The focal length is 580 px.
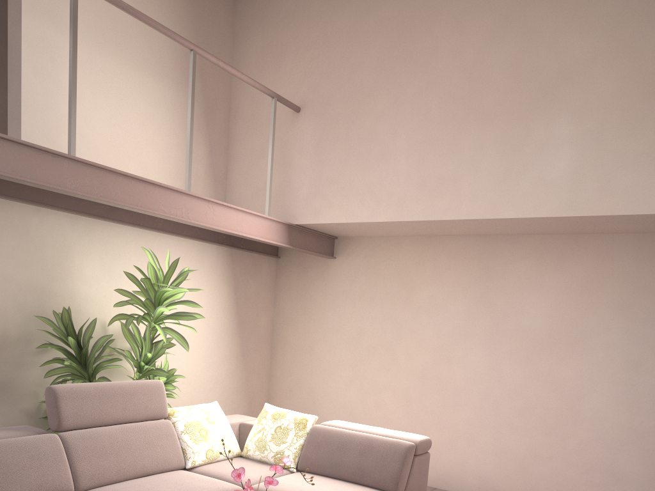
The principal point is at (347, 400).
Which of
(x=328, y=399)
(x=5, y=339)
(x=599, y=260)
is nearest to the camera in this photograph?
(x=5, y=339)

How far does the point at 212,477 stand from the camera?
3.72 m

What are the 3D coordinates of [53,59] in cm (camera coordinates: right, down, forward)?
(-199, -231, 393)

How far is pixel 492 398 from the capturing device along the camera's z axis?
493 cm

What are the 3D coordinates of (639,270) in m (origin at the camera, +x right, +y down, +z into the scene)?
(2.16, -0.96, 4.28)

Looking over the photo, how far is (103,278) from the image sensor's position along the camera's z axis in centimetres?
437

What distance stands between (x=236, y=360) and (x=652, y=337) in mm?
3642

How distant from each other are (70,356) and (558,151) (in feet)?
11.6

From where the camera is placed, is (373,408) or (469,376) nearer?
(469,376)

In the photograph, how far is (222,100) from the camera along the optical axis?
5.25m

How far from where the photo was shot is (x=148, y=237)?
466 centimetres

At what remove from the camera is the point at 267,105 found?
16.8 ft

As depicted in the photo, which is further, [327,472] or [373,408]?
[373,408]

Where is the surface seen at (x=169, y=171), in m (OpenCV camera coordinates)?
(-1.49, -1.92, 4.87)

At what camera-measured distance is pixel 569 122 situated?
3.83 metres

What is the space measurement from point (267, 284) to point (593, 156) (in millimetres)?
3293

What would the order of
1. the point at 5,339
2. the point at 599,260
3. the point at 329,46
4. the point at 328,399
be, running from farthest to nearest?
the point at 328,399 > the point at 329,46 > the point at 599,260 > the point at 5,339

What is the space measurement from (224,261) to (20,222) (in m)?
1.90

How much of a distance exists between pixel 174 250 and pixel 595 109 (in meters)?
3.33

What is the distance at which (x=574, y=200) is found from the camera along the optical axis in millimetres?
3848

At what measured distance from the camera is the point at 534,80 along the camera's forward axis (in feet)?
12.9

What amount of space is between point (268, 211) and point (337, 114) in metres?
0.97

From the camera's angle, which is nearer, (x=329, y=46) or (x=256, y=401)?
(x=329, y=46)
